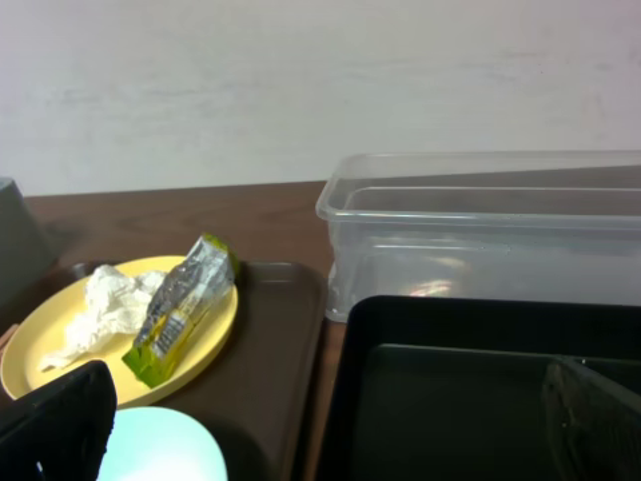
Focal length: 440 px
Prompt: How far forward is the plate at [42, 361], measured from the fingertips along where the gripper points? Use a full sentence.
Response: The gripper's remaining advance to be level with the plate at [42, 361] is 19.4 centimetres.

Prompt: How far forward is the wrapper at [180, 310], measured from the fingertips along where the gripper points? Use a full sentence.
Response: The gripper's remaining advance to be level with the wrapper at [180, 310] is 20.3 centimetres.

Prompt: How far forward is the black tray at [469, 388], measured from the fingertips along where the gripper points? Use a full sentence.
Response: The gripper's remaining advance to be level with the black tray at [469, 388] is 15.2 centimetres.

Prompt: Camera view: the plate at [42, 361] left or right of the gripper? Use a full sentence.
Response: For alignment with the plate at [42, 361], the direction of travel is left.

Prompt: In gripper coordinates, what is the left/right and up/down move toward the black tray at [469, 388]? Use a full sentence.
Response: To line the gripper up with the black tray at [469, 388] in its own frame, it should move 10.0 centimetres right and 14.2 centimetres down.

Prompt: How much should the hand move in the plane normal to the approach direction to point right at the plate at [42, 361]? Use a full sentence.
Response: To line the gripper up with the plate at [42, 361] in its own frame, it should move 21.9 centimetres left and 15.7 centimetres down.

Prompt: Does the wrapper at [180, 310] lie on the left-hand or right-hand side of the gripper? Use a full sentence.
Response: The wrapper at [180, 310] lies to the gripper's left.

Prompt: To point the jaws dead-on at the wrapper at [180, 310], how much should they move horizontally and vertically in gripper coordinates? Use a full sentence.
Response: To center the wrapper at [180, 310] on the tool axis, the gripper moves 10.6 centimetres left and 11.4 centimetres down.

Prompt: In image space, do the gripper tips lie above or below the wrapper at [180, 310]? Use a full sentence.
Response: The gripper tips appear below the wrapper at [180, 310] in the photo.

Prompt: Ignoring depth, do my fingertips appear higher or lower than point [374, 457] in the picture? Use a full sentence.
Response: The fingertips are higher in the picture.

